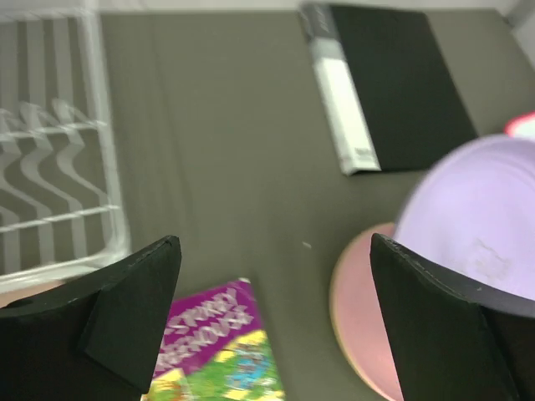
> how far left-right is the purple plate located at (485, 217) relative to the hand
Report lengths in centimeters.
15.6 cm to the right.
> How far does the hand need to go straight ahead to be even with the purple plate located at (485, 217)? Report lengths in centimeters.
Approximately 6.5 cm.
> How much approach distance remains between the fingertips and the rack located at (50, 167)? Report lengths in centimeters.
Approximately 18.8 cm.
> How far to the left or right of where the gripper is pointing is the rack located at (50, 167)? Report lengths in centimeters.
26.0 cm to the left.
